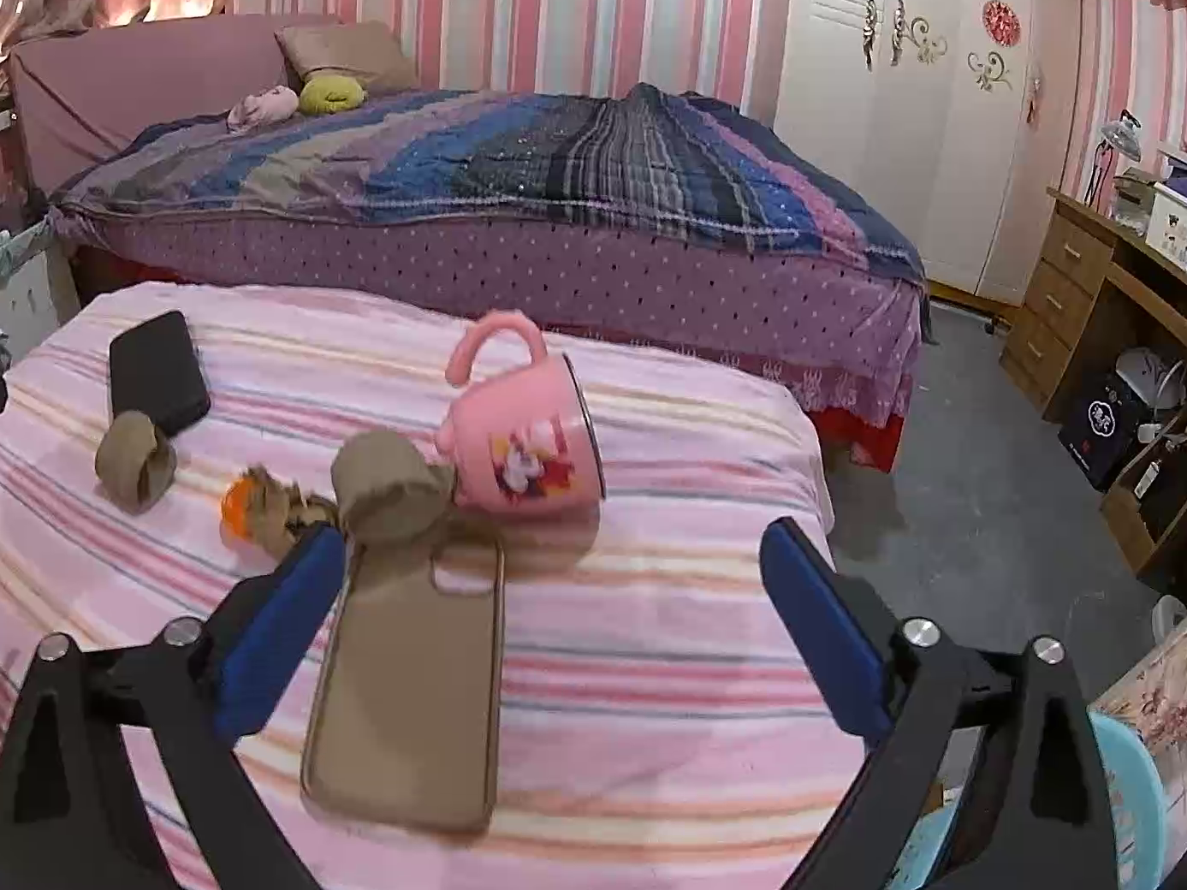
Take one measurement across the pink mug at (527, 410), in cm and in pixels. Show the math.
Physical size ≈ 7.4 cm
Edges: (436, 434), (583, 397)
Apparent size = √((583 − 436)² + (434 − 397)²) = 152 px
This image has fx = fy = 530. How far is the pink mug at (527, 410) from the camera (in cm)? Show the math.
Depth = focal length × physical size / apparent size = 530 × 7.4 / 152 = 25.8 cm
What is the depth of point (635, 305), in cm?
81.1
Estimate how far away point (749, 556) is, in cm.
24.5
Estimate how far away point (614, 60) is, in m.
2.304
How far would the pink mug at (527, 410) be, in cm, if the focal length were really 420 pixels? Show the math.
Depth = focal length × physical size / apparent size = 420 × 7.4 / 152 = 20.4 cm
